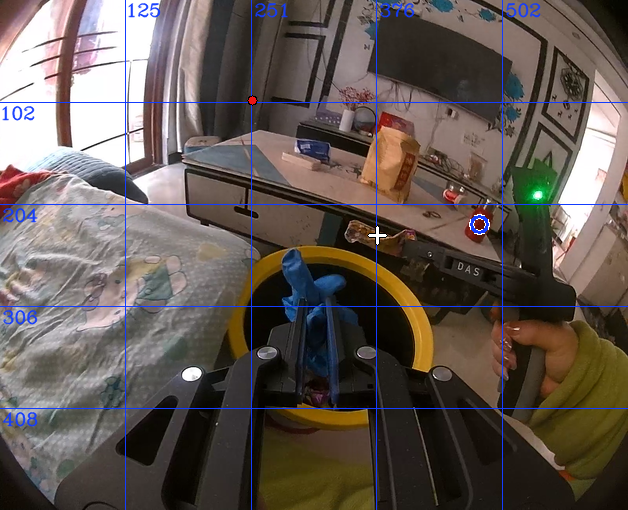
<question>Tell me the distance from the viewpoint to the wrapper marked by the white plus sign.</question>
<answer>25.3 cm</answer>
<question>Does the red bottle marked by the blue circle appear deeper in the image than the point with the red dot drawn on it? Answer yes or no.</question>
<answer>no</answer>
